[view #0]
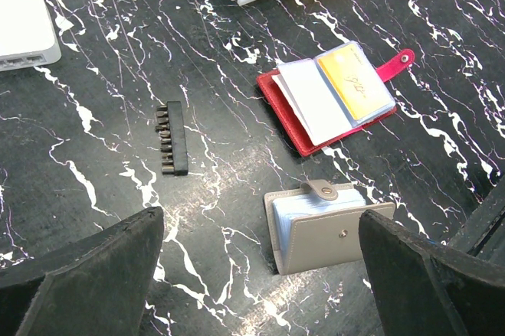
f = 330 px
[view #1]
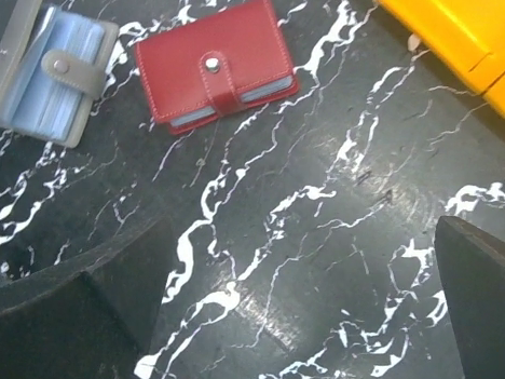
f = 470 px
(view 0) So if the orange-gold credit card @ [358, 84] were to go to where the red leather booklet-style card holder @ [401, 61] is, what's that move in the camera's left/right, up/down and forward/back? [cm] Right 6.5 cm; up 4.0 cm; forward 3.6 cm.
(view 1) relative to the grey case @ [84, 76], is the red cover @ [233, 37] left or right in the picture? Right.
